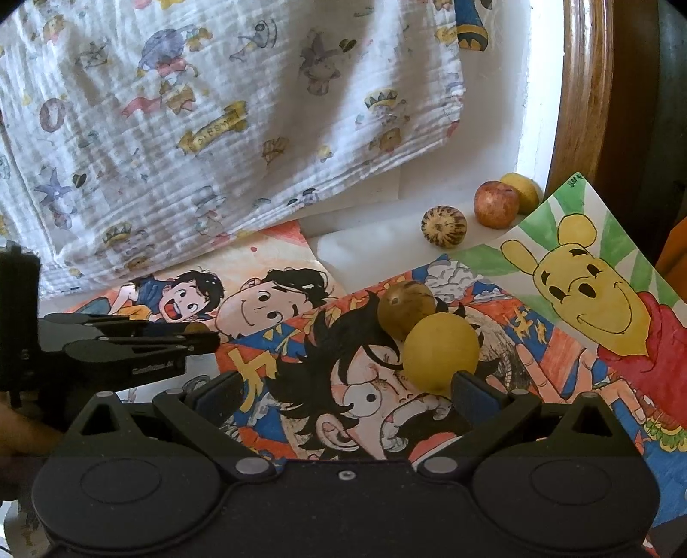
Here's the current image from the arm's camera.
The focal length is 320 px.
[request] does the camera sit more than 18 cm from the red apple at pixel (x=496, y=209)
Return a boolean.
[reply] True
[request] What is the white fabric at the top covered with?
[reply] Small colorful cartoon-style prints
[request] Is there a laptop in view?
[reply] No
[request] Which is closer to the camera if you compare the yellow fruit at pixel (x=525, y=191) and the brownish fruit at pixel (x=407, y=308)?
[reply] The brownish fruit
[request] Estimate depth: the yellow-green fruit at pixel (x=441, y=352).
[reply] 20.3 cm
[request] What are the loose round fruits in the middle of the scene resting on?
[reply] A colorful cartoon-style picture
